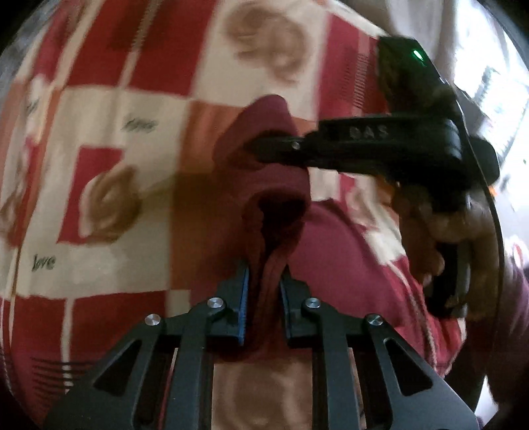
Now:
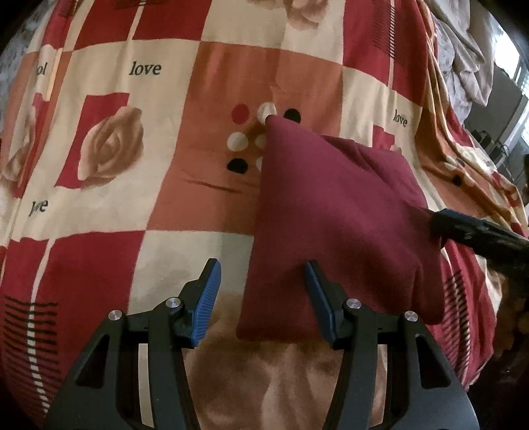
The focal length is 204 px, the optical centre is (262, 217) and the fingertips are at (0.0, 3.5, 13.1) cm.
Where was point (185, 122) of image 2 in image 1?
[179, 183]
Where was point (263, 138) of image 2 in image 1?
[249, 197]
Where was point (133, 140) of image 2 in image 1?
[131, 199]
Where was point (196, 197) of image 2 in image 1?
[204, 258]
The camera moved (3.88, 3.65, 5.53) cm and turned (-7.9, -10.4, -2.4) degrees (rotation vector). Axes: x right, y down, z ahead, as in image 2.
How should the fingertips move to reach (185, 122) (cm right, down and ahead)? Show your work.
Same point in image 1: (179, 183)
Lens distortion: too large to triangulate
Depth ≈ 26.7 cm
Right of the camera ≈ -11.4 cm
Down from the camera ≈ -14.1 cm
From the fingertips = (right, down, depth) − fingertips = (-11.4, -14.1, 26.7) − (0.0, 3.5, 13.1) = (-11.4, -17.6, 13.6) cm
Between the fingers? no
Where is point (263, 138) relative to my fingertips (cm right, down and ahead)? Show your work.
Same point in image 1: (249, 197)
Lens distortion: too large to triangulate
Depth ≈ 28.7 cm
Right of the camera ≈ 0.1 cm
Down from the camera ≈ -11.7 cm
From the fingertips = (right, down, depth) − fingertips = (0.1, -11.7, 28.7) − (0.0, 3.5, 13.1) = (0.1, -15.2, 15.6) cm
Between the fingers? no
